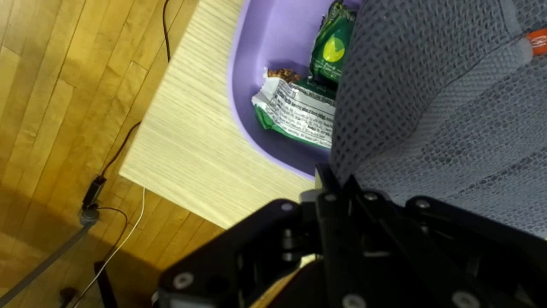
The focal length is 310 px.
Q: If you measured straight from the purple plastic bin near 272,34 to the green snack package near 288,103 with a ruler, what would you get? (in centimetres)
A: 4.9
